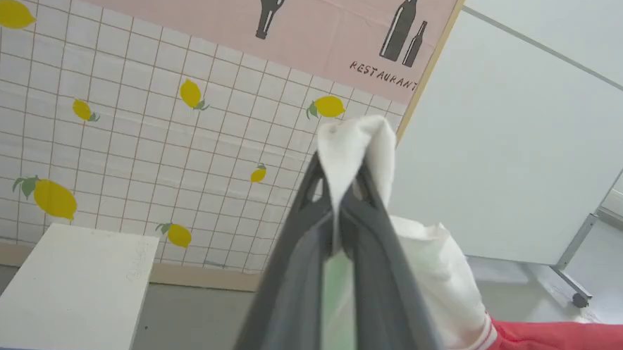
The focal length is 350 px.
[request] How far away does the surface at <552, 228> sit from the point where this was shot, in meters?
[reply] 1.414
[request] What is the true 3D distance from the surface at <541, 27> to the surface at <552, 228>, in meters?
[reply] 0.878
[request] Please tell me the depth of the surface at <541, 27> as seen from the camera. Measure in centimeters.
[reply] 93.2
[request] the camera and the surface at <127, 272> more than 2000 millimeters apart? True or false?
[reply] False
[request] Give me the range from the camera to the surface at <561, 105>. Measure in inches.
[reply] 43.4
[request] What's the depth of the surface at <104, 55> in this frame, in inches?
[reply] 24.0
